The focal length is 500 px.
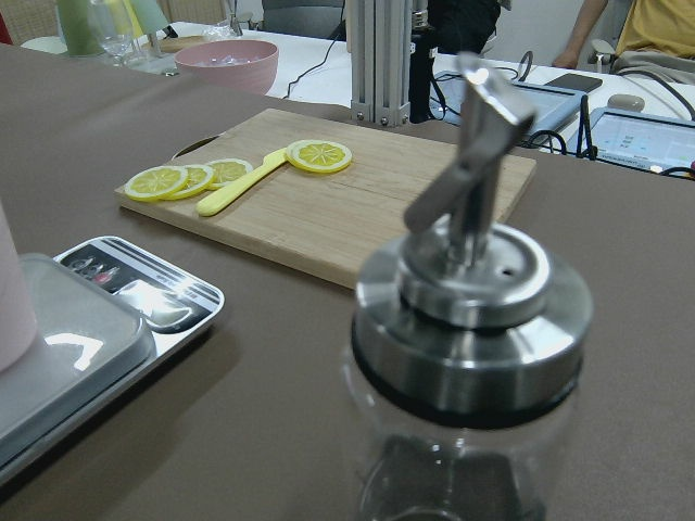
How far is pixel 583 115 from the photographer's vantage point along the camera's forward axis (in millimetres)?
544

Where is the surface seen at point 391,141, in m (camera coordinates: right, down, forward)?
(0.045, -0.125, 0.534)

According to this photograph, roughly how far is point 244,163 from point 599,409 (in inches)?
14.56

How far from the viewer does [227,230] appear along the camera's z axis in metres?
0.407

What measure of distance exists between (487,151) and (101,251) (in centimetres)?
35.8

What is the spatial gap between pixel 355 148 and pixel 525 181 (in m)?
0.173

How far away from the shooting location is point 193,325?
31.0 centimetres

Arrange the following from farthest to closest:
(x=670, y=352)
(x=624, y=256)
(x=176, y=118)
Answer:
(x=176, y=118), (x=624, y=256), (x=670, y=352)

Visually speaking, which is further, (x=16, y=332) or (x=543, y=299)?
(x=16, y=332)

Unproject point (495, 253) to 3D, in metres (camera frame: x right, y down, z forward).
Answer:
(0.032, -0.001, 0.108)

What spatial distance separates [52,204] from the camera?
48.2 cm

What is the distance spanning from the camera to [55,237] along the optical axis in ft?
1.428

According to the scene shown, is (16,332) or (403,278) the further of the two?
(16,332)

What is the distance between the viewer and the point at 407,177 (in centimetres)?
46.8

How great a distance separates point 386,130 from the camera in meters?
0.586

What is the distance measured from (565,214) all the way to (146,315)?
0.347 m

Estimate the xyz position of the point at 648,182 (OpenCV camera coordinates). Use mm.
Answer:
(287, -73, 479)

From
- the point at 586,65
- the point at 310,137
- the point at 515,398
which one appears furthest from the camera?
the point at 586,65

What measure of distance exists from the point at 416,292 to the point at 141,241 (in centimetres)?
37.5

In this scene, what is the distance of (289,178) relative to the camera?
1.553ft

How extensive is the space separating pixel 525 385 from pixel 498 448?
0.018 metres

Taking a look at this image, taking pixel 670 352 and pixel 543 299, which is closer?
pixel 543 299

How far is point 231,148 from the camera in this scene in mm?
533
